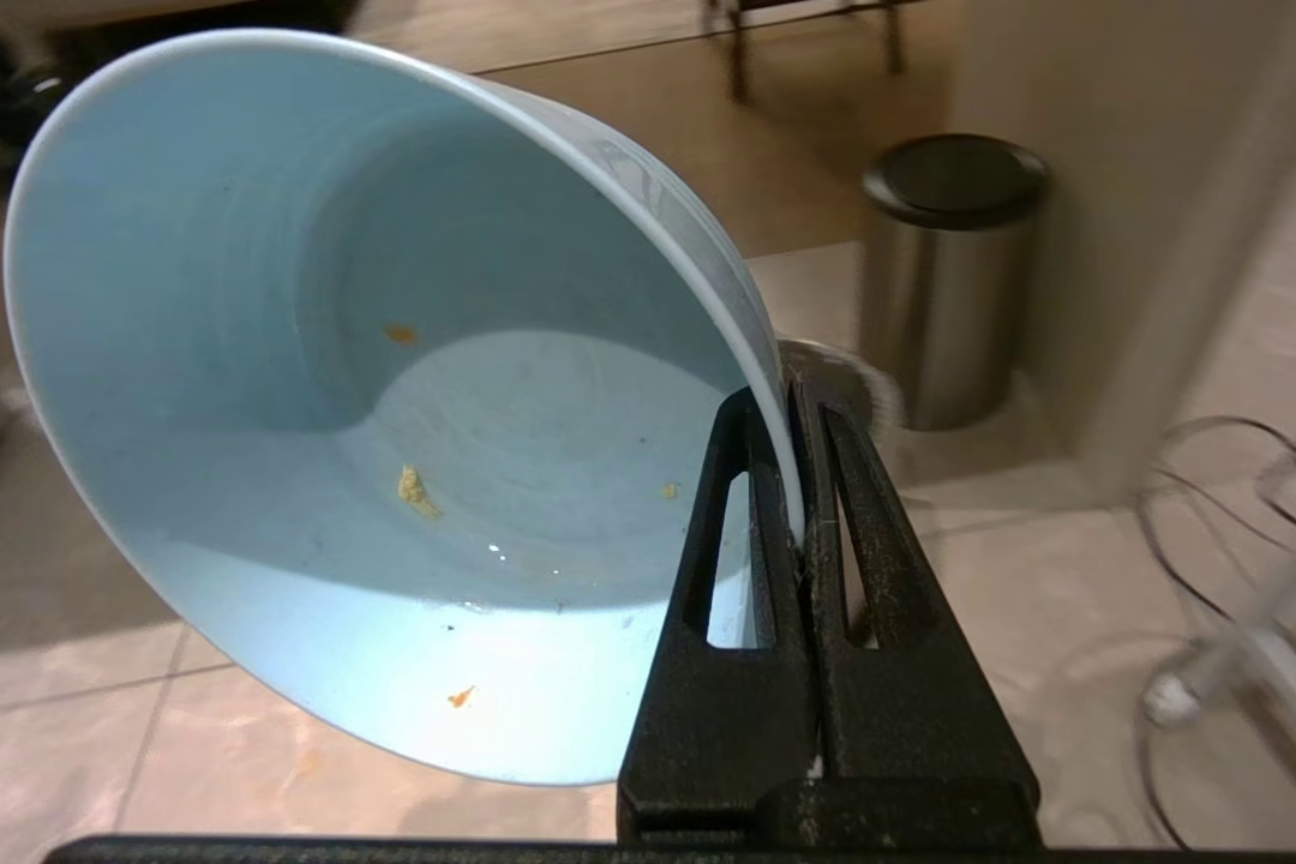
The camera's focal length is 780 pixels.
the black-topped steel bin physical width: 180 millimetres
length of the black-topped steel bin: 358 millimetres
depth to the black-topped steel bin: 861 millimetres
